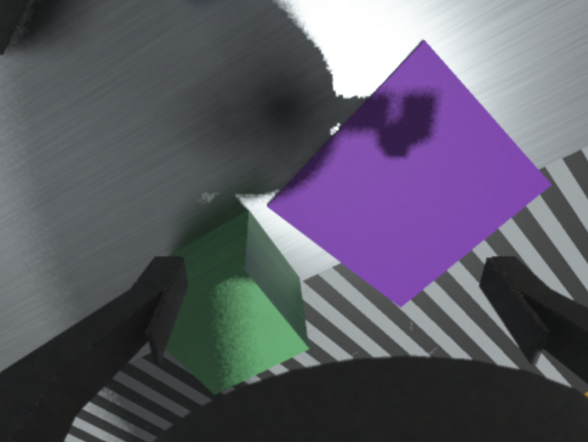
- Give the depth of the spot at pixel (x=483, y=245) relative to the camera. Measure in millimeters.
- 218 millimeters.
- The block near (x=237, y=306) is how far from the camera? Measure in millimeters.
- Maybe 161 millimeters.
- Estimate depth: the spot at pixel (x=582, y=20). Measure in millimeters.
- It's about 163 millimeters away.
- Report the point-to-point distance between the tile near (x=410, y=180) and the spot at pixel (x=483, y=245). Measure in millimeters.
- My estimate is 64 millimeters.
- How far from the camera would you say the tile near (x=410, y=180) is? Measure in millimeters.
- Somewhere near 192 millimeters.
- Give me the range from the camera to the spot at pixel (x=364, y=100). Measure in millimeters.
- Somewhere near 174 millimeters.
- Say whether the spot at pixel (x=244, y=277) sits closer to the lens than the spot at pixel (x=519, y=136) does. Return a boolean.
- True
